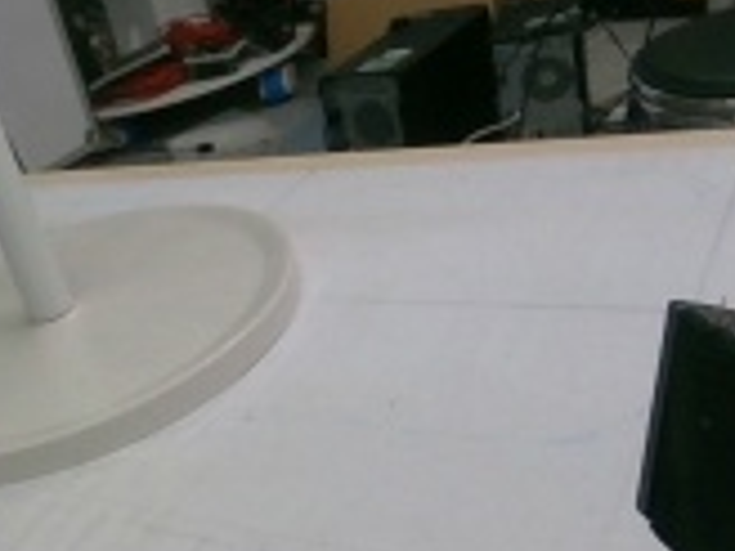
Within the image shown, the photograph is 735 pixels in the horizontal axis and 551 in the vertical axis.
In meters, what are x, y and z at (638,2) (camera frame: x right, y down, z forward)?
(0.750, -0.780, 3.033)

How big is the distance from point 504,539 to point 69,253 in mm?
281

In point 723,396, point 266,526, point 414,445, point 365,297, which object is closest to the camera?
point 723,396

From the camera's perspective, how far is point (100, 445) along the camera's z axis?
30.8cm

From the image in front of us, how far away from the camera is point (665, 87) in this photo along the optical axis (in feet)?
3.847

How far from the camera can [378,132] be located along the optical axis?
1838 mm

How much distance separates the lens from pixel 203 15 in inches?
133.02

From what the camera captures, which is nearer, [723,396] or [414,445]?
[723,396]

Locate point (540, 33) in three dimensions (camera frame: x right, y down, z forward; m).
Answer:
(0.290, -0.425, 1.831)

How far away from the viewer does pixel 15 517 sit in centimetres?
28.8

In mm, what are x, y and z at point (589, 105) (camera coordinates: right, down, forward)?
(384, -304, 1879)

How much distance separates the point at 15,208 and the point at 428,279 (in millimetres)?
162

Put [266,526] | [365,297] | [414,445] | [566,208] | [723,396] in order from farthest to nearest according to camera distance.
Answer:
1. [566,208]
2. [365,297]
3. [414,445]
4. [266,526]
5. [723,396]

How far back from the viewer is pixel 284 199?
0.484 meters

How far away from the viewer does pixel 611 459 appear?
265 mm

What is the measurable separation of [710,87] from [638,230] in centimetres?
80.8

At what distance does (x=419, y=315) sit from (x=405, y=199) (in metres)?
0.108

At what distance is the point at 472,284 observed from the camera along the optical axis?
36.6 cm

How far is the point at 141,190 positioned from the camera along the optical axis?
54.7 cm

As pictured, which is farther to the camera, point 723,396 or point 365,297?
point 365,297

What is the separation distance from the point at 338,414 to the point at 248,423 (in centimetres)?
2.9

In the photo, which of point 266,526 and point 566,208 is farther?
point 566,208

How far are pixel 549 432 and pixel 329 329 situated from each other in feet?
0.337
